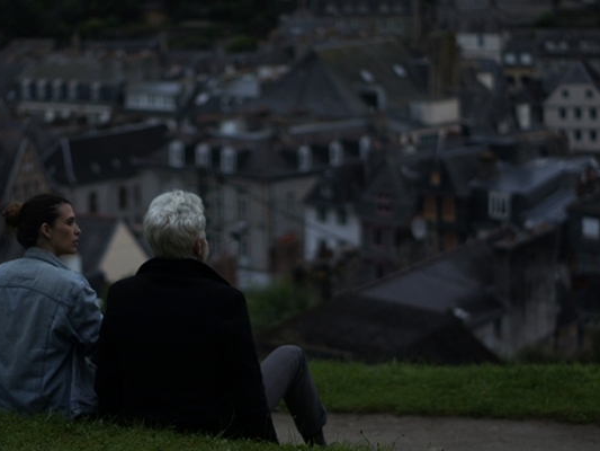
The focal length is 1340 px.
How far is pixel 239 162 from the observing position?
171 feet

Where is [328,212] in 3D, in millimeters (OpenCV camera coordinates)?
(1018, -470, 48781)

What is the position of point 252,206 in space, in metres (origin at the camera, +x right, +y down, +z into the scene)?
(-1.79, -0.71, 50.94)

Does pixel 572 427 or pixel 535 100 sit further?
pixel 535 100

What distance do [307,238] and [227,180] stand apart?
397cm

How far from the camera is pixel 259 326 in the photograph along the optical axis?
24.0 meters

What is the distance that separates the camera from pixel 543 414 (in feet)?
29.8

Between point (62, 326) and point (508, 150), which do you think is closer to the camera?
point (62, 326)

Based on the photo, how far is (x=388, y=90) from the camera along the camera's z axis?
238 feet

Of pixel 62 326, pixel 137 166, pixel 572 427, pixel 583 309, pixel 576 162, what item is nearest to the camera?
pixel 62 326

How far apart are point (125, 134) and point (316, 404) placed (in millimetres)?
53221

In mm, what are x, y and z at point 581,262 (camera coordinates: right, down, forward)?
(7702, 1002, 37160)

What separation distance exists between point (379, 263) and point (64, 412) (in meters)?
38.9

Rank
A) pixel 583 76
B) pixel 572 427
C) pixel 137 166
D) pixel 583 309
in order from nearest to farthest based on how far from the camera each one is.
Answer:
1. pixel 572 427
2. pixel 583 309
3. pixel 137 166
4. pixel 583 76

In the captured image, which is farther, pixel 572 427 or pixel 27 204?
pixel 572 427

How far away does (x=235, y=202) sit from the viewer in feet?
169

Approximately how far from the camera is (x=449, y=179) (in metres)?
44.0

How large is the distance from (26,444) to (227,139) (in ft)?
157

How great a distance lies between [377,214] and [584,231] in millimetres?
10151

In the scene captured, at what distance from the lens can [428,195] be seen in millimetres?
44607

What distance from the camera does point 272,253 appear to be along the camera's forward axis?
48473 mm

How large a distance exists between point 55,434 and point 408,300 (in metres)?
19.2

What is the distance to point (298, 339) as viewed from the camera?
21.3m
